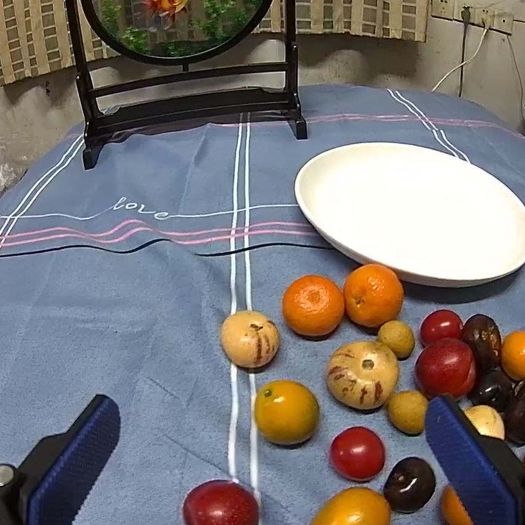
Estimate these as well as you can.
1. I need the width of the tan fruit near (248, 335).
roughly 3.8 centimetres
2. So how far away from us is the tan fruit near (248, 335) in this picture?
roughly 24.2 centimetres
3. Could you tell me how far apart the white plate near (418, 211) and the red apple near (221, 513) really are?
roughly 35.0 centimetres
